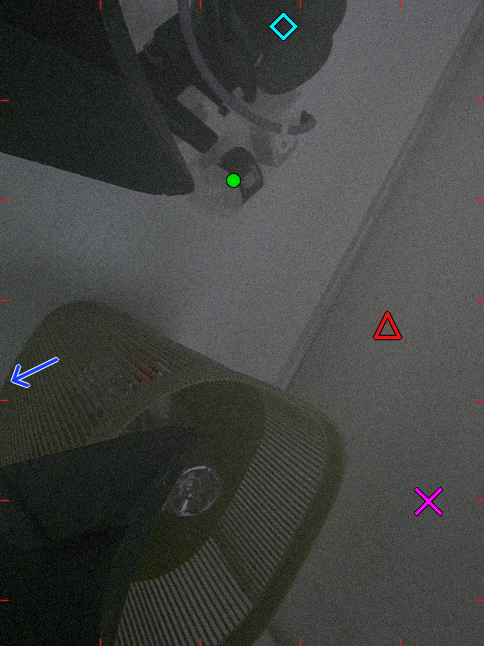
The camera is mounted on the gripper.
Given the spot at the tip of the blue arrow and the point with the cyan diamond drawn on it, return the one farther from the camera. the spot at the tip of the blue arrow
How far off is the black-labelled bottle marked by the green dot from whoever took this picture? 0.475 m
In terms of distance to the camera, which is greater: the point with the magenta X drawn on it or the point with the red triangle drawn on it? the point with the red triangle drawn on it
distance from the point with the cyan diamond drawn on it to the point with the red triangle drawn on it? 0.500 m
